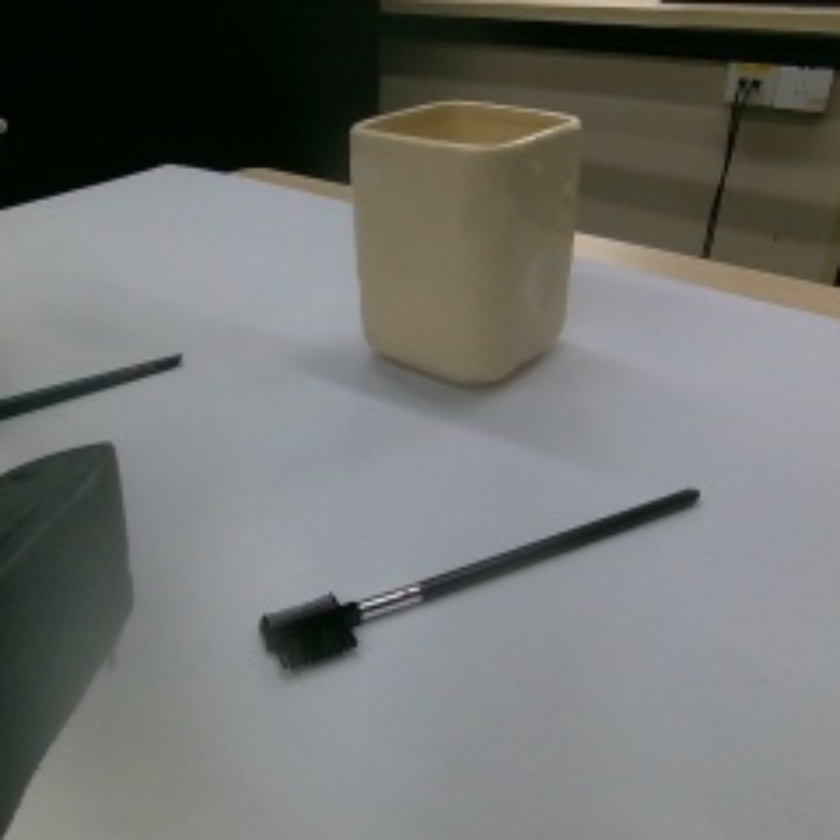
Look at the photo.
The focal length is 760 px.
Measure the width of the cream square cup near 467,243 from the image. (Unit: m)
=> 0.098 m
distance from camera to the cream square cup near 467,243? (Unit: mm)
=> 306 mm
